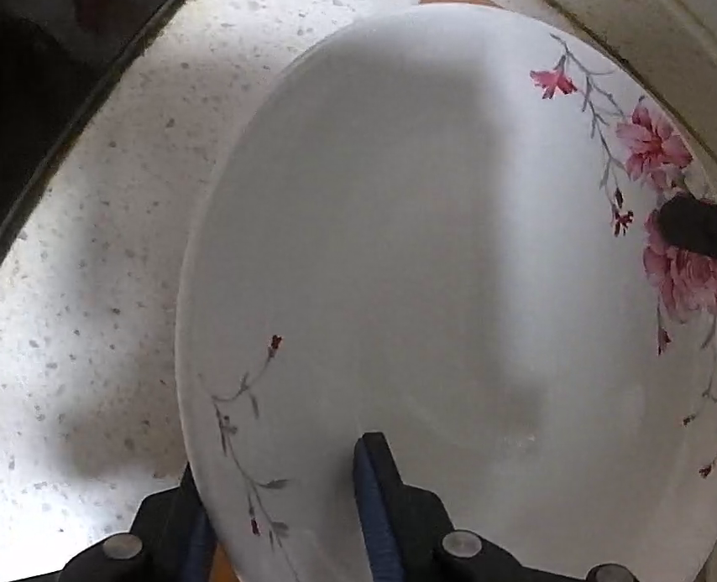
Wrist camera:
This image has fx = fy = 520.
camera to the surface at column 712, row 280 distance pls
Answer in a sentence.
Seen from the camera, the surface at column 712, row 280 lies at a depth of 171 mm.
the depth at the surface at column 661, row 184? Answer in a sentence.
Measured from the camera, the surface at column 661, row 184 is 173 mm away.
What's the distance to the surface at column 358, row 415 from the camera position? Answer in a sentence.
From the lens, the surface at column 358, row 415 is about 140 mm away.
